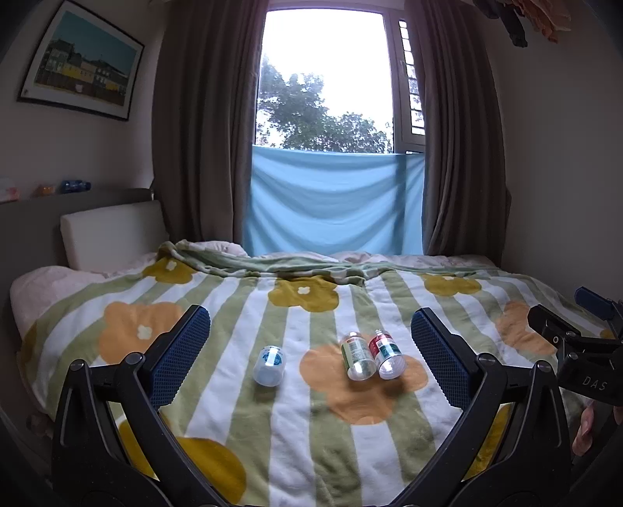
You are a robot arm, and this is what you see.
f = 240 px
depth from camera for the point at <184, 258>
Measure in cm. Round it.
87 cm
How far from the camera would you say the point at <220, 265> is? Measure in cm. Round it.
92 cm
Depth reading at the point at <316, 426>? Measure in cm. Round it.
32 cm
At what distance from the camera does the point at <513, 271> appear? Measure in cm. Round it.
104 cm
